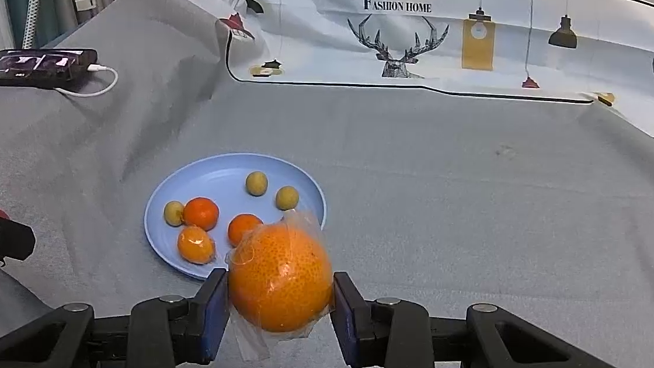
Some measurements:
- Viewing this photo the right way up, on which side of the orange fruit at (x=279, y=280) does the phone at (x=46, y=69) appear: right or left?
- left
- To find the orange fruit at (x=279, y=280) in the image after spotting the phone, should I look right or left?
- right
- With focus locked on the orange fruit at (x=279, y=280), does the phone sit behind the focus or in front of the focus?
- behind the focus
